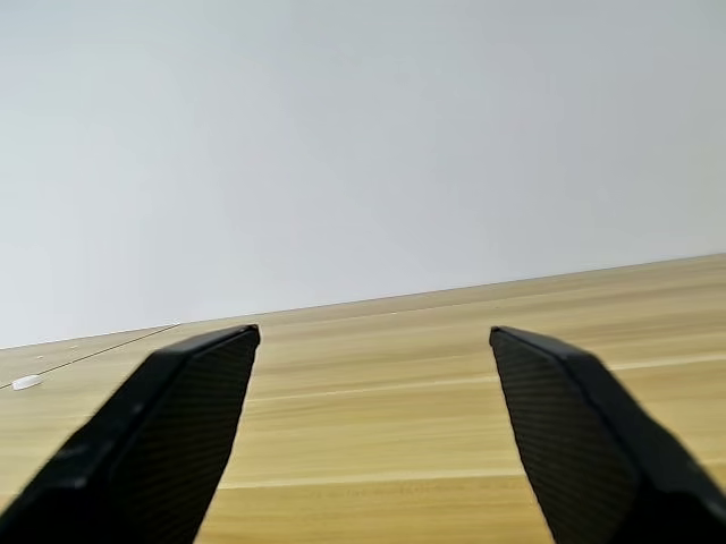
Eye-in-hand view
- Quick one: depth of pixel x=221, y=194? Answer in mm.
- 610 millimeters
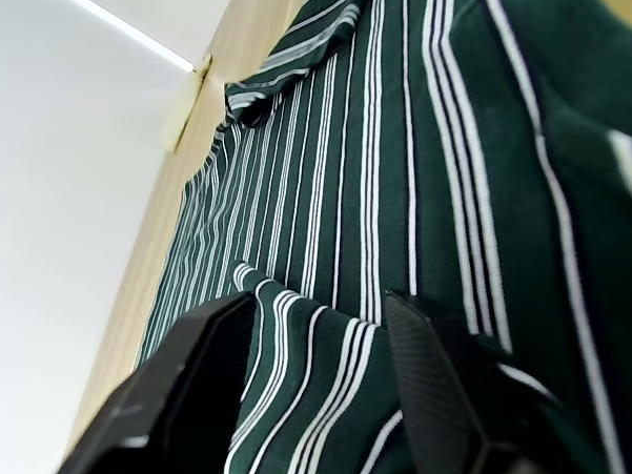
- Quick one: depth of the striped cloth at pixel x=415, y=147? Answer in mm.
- 138 millimeters
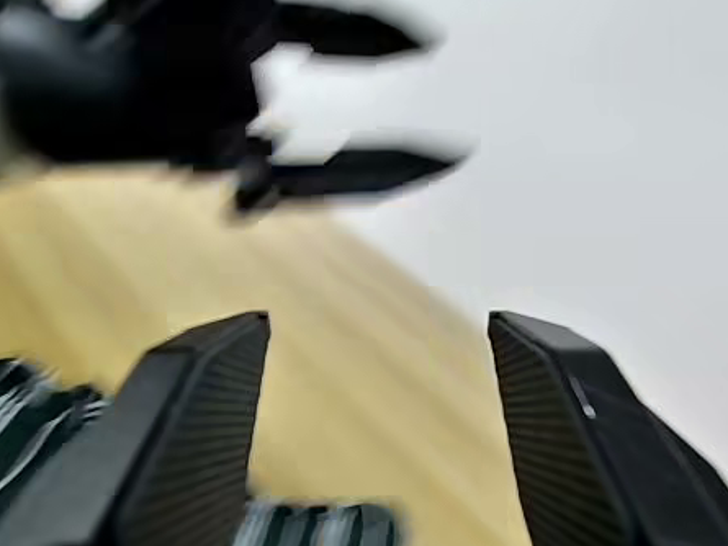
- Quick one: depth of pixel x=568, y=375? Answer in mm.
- 71 millimeters
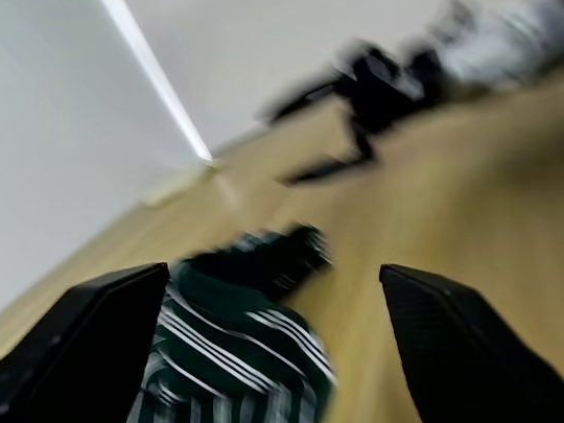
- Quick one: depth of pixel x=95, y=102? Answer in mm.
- 789 millimeters
